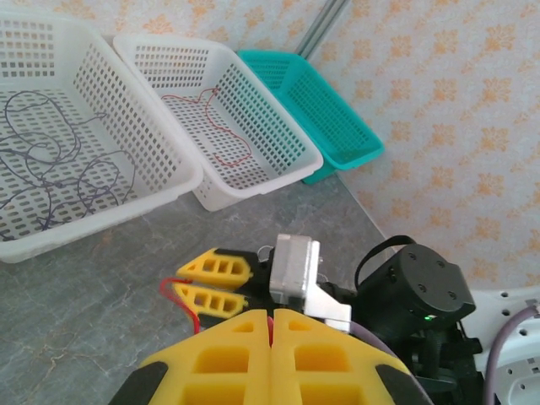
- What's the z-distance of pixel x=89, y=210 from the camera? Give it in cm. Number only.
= 43.6
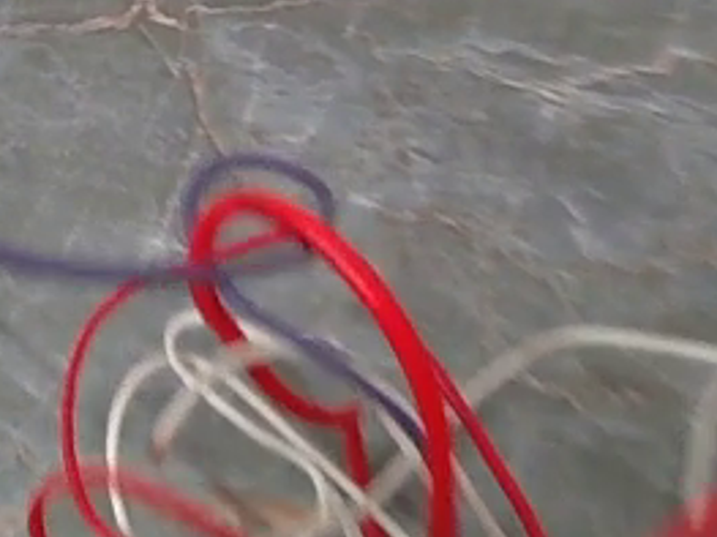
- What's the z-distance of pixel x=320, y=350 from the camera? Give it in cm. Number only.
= 18.4
